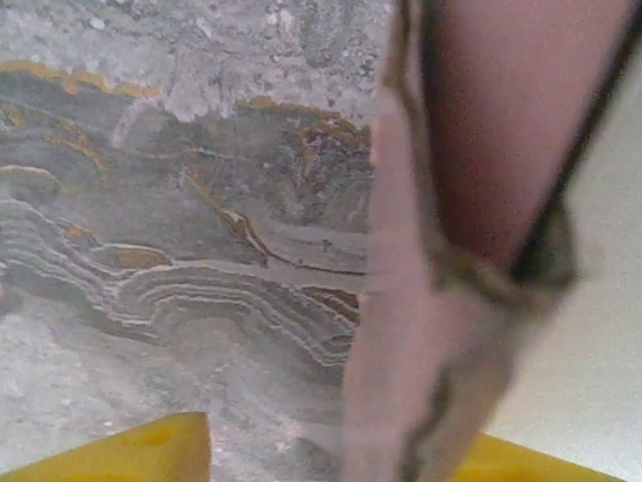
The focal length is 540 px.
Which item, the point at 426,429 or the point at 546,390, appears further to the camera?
the point at 546,390

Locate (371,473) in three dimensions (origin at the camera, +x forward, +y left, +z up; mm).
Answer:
(128, -12, -55)

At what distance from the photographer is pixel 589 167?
121 millimetres

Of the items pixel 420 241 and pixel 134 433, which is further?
pixel 420 241

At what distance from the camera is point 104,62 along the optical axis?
0.109m

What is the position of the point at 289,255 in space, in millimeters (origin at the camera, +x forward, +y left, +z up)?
(120, 7, -3)

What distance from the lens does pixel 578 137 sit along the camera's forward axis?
0.390 ft

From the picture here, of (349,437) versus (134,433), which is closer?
(134,433)

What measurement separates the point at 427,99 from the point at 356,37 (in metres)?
0.020

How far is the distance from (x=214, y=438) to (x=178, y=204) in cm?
5.6

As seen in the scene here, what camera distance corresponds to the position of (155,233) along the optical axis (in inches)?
4.57

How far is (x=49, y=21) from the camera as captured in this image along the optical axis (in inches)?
4.17

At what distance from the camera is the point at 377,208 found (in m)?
0.121

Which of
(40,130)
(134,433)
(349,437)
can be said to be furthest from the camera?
(349,437)

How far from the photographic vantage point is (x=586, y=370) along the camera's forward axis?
133 mm

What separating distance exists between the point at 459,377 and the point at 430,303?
1.8cm

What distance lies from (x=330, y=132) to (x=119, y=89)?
0.149ft

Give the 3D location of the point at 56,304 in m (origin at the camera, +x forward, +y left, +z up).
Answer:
(0.116, 0.059, -0.014)

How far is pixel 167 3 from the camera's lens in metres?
0.108

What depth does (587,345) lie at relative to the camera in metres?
0.130

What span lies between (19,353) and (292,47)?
91mm

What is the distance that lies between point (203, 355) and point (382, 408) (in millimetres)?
42

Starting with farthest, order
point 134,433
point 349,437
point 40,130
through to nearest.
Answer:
point 349,437 > point 40,130 > point 134,433
